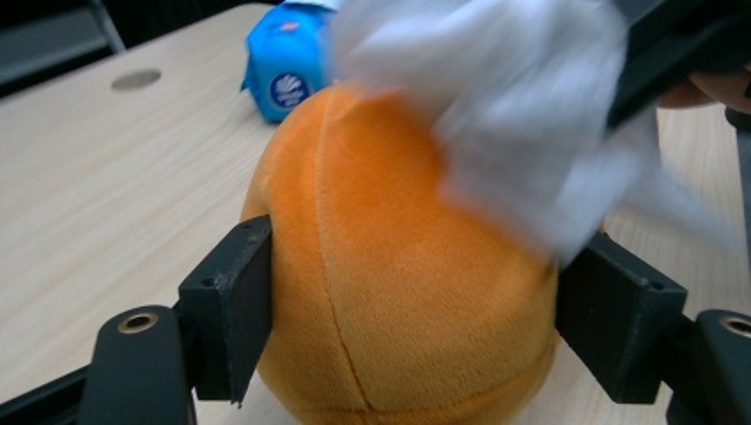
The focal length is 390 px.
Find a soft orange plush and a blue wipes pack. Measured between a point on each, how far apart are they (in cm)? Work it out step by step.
Soft orange plush: at (413, 340), depth ≈ 7.0 cm
Blue wipes pack: at (291, 71), depth ≈ 28.0 cm
Difference in the image plane ≈ 14.4 cm
Depth difference = 28.0 - 7.0 = 21.0 cm
Distance = sqrt(difference in the image plane^2 + depth difference^2) = sqrt(14.4^2 + 21.0^2) = 25.5 cm
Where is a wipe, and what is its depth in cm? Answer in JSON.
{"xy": [503, 66], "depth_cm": 5.9}
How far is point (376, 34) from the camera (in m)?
0.06
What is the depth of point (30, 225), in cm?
24.7
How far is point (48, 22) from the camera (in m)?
1.52
